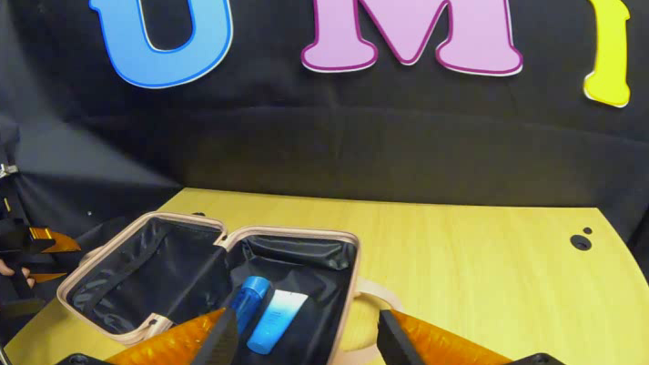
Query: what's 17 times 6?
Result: 17 times 6 is 102.
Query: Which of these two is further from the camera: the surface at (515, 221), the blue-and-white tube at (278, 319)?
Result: The surface at (515, 221).
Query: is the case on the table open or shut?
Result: The case is open, with its lid folded back.
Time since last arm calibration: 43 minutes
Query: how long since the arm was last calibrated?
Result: It was last calibrated 43 minutes ago.
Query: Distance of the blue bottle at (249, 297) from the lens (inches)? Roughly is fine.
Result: 15 inches.
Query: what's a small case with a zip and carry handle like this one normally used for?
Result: Carrying toiletries or cosmetics
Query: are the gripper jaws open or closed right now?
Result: The gripper is open, with a gap between its two fingers.
